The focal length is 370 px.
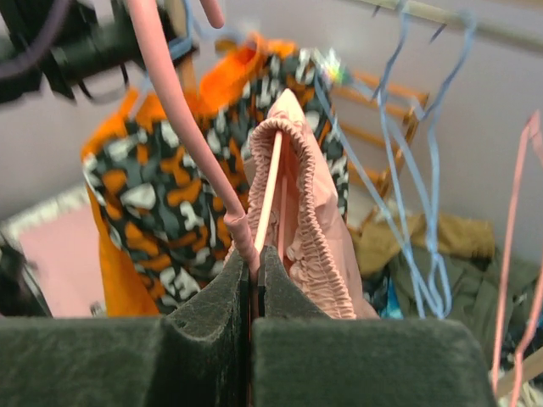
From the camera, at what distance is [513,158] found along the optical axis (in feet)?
2.292

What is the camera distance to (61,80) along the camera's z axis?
0.412 m

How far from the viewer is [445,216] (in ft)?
2.341

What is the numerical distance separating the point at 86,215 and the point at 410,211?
0.784 meters

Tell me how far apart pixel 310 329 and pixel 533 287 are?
0.839 metres

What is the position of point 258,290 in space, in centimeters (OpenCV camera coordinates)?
(-0.4, 2.3, 9.9)

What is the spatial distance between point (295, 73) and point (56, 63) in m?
0.326

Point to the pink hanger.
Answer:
(190, 144)

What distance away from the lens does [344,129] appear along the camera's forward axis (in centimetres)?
91.3

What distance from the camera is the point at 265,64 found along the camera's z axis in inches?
22.12

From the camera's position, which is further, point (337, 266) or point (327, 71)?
point (327, 71)

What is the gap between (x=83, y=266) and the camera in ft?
2.497

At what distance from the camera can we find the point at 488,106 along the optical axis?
0.685 meters

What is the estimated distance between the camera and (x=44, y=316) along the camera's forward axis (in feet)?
2.249

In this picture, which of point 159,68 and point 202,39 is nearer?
point 159,68

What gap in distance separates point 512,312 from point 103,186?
0.679m

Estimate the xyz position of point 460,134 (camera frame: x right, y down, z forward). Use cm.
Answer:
(38.6, -14.1, 74.7)
